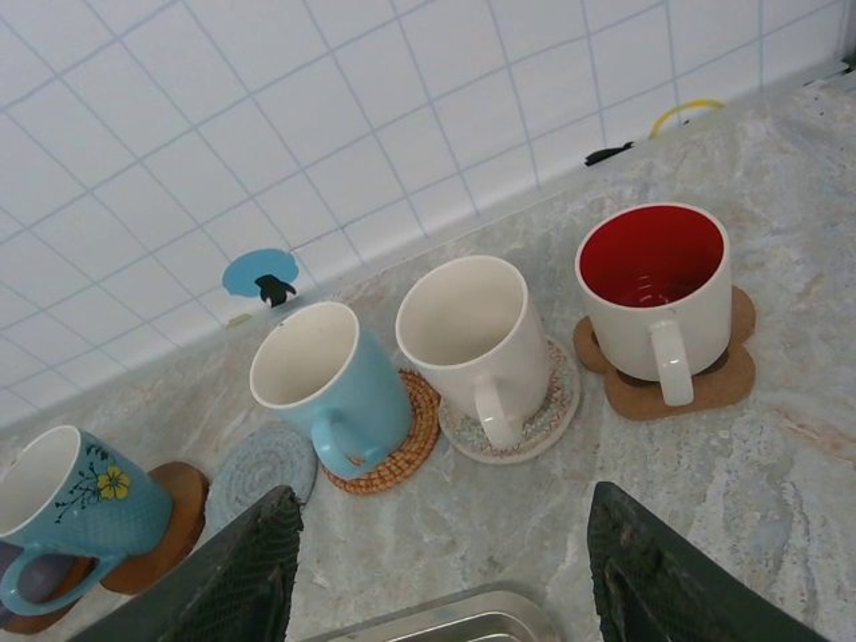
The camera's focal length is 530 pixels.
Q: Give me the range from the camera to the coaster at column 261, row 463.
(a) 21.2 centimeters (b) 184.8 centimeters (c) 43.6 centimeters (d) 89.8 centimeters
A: c
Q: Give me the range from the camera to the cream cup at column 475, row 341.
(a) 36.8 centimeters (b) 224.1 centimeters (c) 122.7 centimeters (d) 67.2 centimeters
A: a
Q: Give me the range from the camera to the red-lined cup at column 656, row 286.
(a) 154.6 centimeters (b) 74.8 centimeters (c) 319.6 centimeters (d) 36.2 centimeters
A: d
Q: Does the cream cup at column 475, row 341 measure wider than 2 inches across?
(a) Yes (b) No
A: a
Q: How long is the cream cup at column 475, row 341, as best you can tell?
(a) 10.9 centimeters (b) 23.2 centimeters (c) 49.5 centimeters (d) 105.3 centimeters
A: a
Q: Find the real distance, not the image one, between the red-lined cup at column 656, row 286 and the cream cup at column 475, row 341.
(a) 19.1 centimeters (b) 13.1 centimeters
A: b
